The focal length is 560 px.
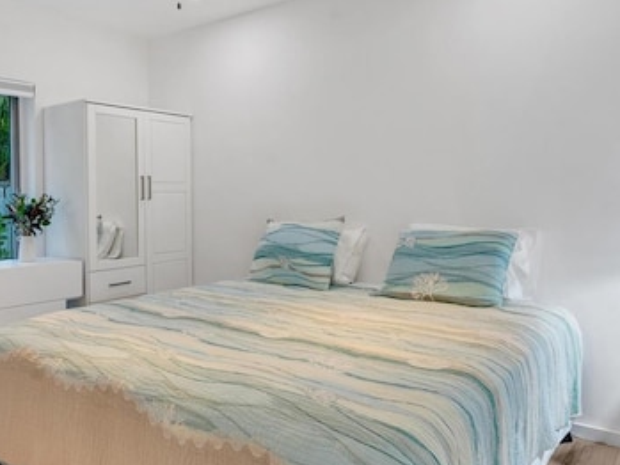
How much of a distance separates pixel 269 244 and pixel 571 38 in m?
2.00

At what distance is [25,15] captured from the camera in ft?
12.1

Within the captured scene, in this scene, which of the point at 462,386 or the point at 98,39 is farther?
the point at 98,39

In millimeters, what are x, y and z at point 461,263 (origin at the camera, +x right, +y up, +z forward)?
(734, -148, 2856)

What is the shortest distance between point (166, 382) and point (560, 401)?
5.53 feet

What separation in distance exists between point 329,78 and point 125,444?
2727 millimetres

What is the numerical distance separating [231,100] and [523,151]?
213 centimetres

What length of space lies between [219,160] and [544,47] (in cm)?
235

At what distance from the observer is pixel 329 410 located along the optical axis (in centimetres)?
147

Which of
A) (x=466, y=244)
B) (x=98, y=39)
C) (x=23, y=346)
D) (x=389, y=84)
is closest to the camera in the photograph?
(x=23, y=346)

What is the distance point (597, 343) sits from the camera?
292cm

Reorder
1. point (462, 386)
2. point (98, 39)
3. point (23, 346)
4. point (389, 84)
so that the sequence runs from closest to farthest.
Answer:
point (462, 386)
point (23, 346)
point (389, 84)
point (98, 39)

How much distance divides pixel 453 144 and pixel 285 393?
2.14 metres

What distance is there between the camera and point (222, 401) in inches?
60.2

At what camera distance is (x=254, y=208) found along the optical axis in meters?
4.12

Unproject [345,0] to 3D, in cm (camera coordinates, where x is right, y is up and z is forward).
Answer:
(22, 151, 359)

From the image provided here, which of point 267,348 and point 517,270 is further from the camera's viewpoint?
point 517,270

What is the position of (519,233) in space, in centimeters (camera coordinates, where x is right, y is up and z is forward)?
(107, 0, 301)

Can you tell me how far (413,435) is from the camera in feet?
4.52

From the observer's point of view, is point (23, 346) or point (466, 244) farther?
point (466, 244)

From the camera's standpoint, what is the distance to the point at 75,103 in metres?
3.66

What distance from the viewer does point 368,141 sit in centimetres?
356

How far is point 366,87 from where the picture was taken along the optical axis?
355cm
